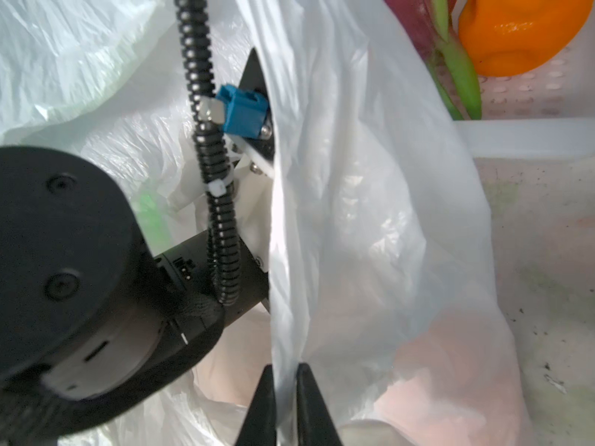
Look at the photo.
- Which would the camera see as farther away: pixel (256, 103) or pixel (476, 109)? Tell me briefly.
- pixel (476, 109)
- So how far away from us is pixel (516, 199) in this picture? [cm] Tell me briefly.
- 20.1 centimeters.
- Of pixel (568, 24) and pixel (523, 93), which lies nearer to the camera? Answer in a sentence.
- That's pixel (568, 24).
- What is the true 3D distance from pixel (554, 332) to pixel (516, 199)? [cm] Tell me briefly.
- Best guess: 8.9 centimeters.
